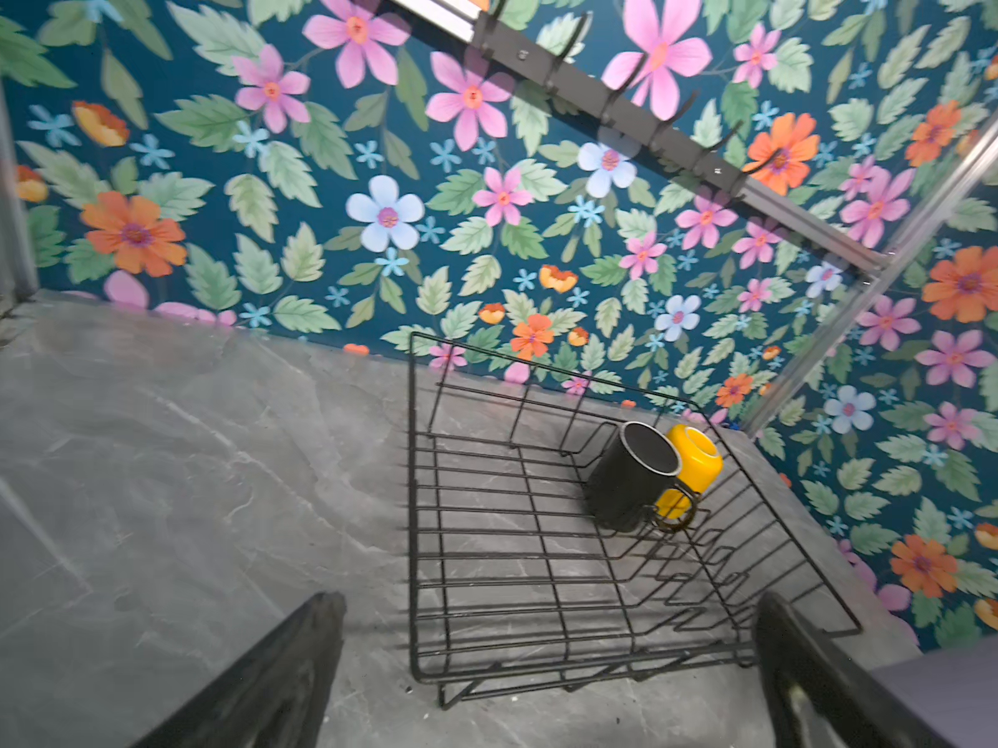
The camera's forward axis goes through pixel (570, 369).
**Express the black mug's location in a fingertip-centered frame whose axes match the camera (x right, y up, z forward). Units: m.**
0.093, -0.050, 0.365

